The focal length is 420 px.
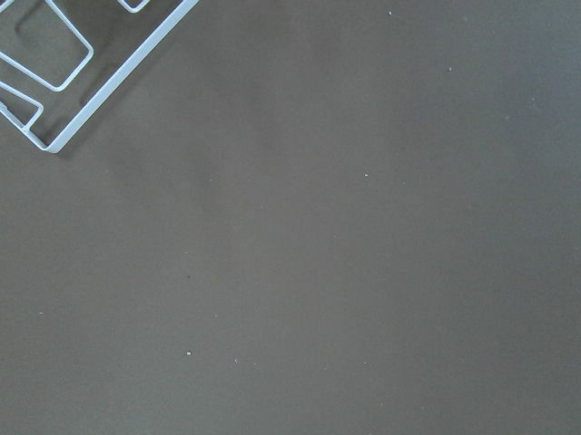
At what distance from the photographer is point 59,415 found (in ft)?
1.115

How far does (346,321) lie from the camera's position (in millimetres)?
337

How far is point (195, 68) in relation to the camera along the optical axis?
1.118ft

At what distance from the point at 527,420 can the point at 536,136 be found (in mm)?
227

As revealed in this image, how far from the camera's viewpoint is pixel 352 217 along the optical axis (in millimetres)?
338

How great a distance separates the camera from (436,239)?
337 millimetres

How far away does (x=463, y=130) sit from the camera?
1.107ft

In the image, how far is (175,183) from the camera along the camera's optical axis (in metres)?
0.340

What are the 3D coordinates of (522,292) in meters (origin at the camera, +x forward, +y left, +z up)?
(0.336, -0.184, -0.058)

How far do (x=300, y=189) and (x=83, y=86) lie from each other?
0.639 ft

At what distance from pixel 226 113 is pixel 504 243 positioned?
245mm

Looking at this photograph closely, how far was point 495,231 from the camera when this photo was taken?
336mm

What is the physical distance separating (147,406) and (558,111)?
1.333 feet

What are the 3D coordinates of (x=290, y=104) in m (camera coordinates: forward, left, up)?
(0.339, 0.000, 0.093)

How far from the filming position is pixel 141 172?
1.117ft

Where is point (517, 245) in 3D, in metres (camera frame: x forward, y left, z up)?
(0.336, -0.181, -0.020)

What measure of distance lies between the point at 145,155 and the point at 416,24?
0.792 feet

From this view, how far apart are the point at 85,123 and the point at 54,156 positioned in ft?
0.121
